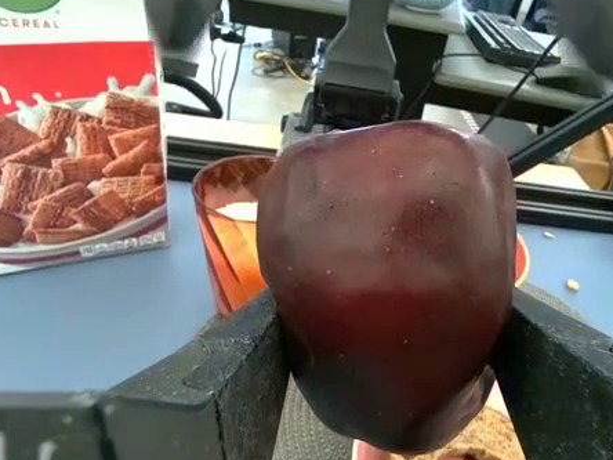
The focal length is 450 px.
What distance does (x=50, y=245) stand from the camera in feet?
1.22

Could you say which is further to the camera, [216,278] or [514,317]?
[216,278]

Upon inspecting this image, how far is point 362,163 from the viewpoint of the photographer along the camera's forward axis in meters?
0.08

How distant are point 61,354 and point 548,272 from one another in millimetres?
429

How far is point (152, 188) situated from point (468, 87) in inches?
22.60

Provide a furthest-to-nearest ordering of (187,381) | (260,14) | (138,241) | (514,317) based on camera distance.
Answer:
(260,14)
(138,241)
(514,317)
(187,381)

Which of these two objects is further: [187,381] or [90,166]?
[90,166]

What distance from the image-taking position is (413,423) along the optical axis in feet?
0.30

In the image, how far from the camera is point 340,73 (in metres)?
0.45

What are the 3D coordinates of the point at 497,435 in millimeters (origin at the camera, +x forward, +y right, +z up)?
(257, 116, -125)

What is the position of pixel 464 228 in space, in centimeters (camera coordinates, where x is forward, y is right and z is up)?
(8.0, 2.9, 0.0)

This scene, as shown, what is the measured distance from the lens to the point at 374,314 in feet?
0.27

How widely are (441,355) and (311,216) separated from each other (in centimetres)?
3.7

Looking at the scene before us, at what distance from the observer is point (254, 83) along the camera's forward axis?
2983 millimetres

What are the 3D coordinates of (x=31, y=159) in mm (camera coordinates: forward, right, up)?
(329, -190, 49)

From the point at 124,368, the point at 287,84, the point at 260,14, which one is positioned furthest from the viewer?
the point at 287,84

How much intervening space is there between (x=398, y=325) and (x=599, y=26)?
7.1cm

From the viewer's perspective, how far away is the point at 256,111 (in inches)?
103.48

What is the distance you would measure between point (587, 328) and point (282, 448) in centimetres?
23.7

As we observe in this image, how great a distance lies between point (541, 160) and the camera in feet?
1.51

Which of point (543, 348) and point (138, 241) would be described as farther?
point (138, 241)

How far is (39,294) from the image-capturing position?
0.36 metres

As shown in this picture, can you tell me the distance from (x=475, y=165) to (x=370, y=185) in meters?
0.02
